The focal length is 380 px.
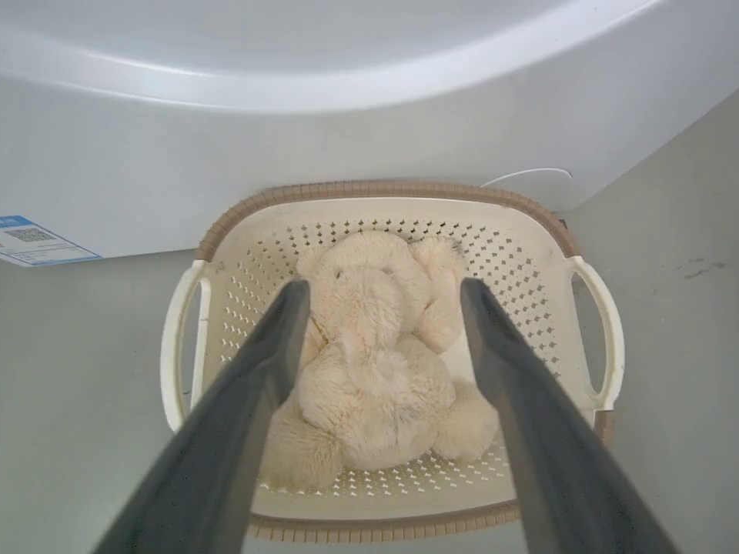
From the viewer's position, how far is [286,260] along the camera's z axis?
371mm

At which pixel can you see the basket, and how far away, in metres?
(385, 188), 0.300 metres

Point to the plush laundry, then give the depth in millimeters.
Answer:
(370, 361), 273 millimeters

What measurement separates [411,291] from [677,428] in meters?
0.37

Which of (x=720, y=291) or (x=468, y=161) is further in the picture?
(x=720, y=291)

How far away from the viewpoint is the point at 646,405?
411mm

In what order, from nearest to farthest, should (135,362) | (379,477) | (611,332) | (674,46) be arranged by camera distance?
(674,46) < (611,332) < (379,477) < (135,362)

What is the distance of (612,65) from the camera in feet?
0.66

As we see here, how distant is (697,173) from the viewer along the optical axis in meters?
0.51

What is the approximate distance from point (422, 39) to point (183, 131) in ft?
0.48

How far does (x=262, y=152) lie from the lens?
0.826ft

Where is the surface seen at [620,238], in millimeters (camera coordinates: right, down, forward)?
(329, -50, 470)

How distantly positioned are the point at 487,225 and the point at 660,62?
16.8 cm

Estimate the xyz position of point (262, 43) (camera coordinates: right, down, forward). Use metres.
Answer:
(-0.055, -0.120, 0.191)

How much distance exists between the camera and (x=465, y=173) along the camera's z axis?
30.9cm

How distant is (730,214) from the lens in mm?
493

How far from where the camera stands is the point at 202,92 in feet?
0.67

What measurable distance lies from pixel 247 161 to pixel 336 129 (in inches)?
2.67

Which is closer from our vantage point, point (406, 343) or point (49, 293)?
point (406, 343)
